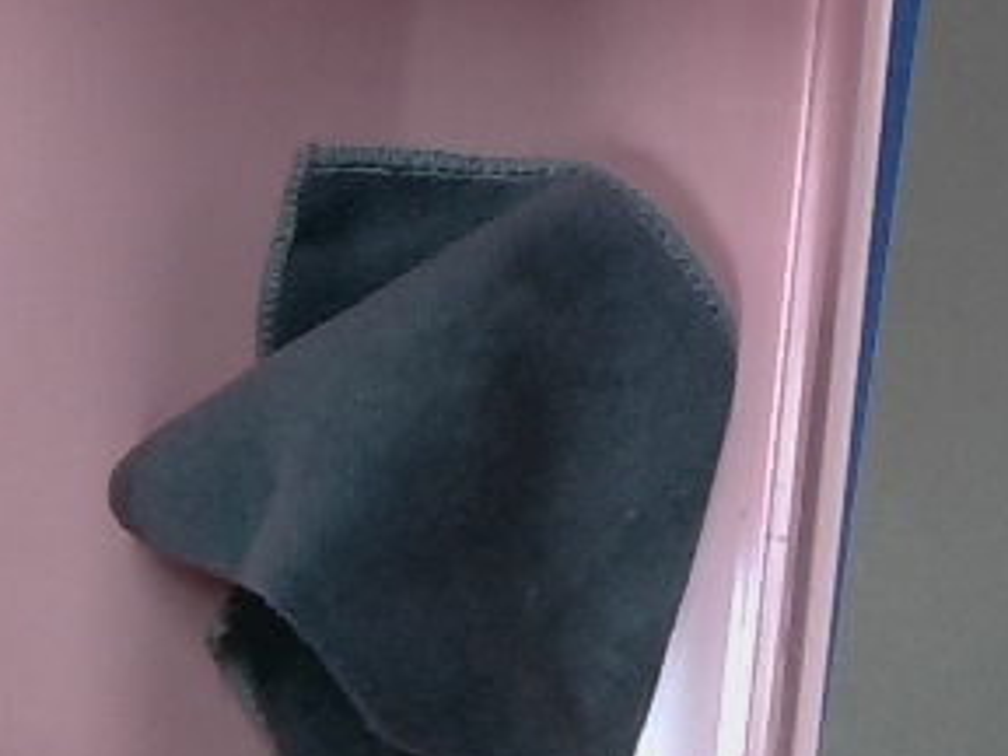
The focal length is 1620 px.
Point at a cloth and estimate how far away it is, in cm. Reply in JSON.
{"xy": [449, 565], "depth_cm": 32.2}
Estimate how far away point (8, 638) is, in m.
0.37
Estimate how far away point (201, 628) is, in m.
0.37
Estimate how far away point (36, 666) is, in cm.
37.3
